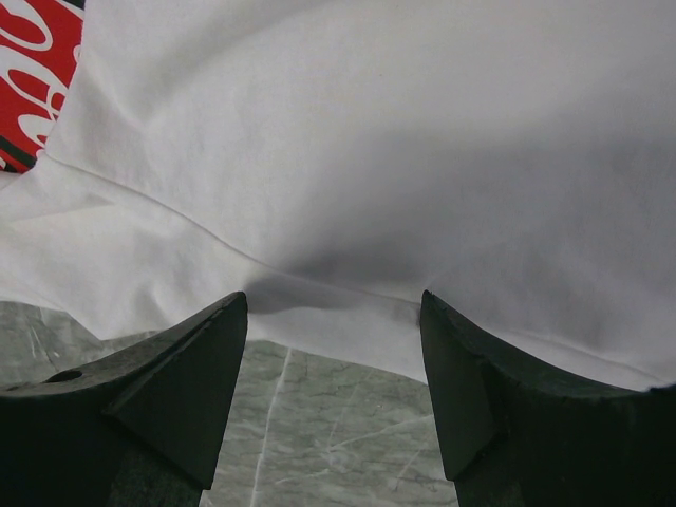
Query: Compute the depth of the surface at (x=626, y=206) in camera coordinates. Write numbers in words.
Result: one hundred twenty-one millimetres
Query: depth from camera for the surface at (x=87, y=391)
Write numbers in words.
Result: sixty-two millimetres
Query: Camera distance of the surface at (x=166, y=119)? Write numbers in words.
Result: one hundred forty-eight millimetres
Query: Quick one: how much further out is the surface at (x=631, y=350) than the surface at (x=431, y=78)? Write numbers in words.
Result: twenty-four millimetres
